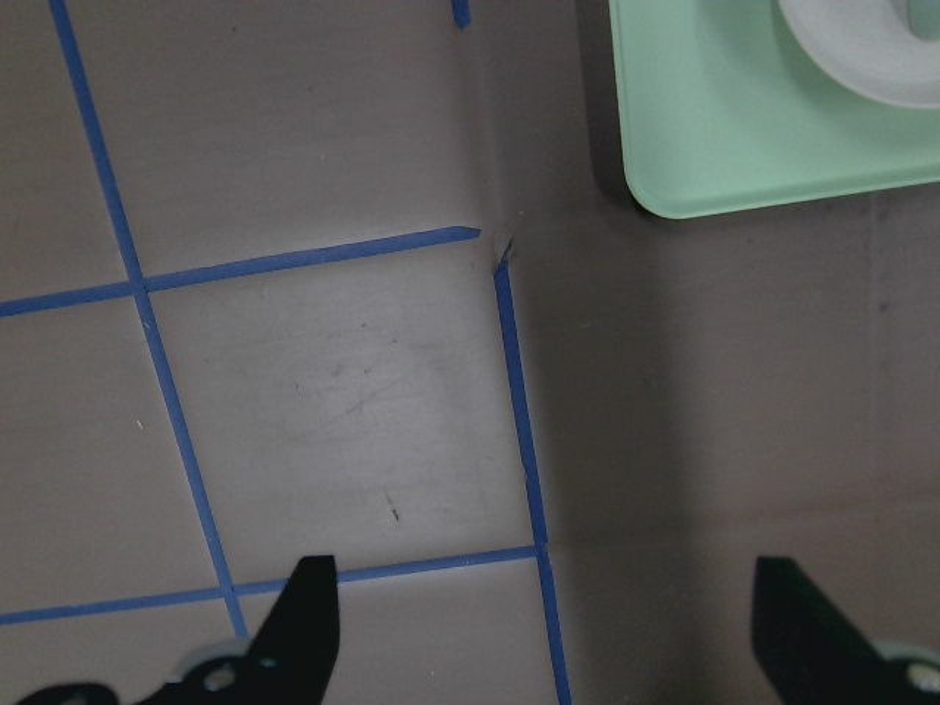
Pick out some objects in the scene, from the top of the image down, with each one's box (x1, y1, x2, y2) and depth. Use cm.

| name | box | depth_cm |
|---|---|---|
| light green tray | [611, 0, 940, 219] | 42.0 |
| white plate | [780, 0, 940, 109] | 40.9 |

